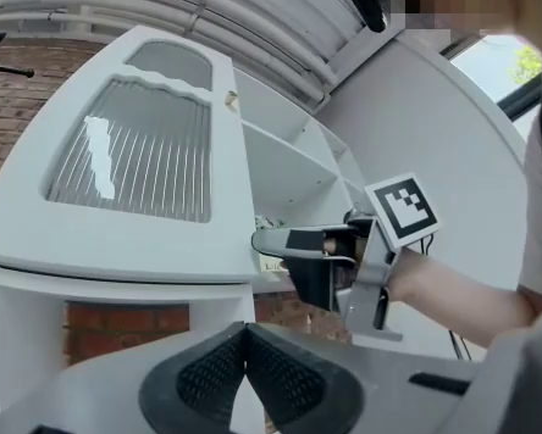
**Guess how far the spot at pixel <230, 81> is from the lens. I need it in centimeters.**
39.3 cm

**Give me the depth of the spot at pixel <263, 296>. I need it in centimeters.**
58.2 cm

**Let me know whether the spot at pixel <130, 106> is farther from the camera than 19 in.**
no

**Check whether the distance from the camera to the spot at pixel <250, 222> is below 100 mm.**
no

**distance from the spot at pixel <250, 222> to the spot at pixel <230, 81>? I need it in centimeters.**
38.4 cm

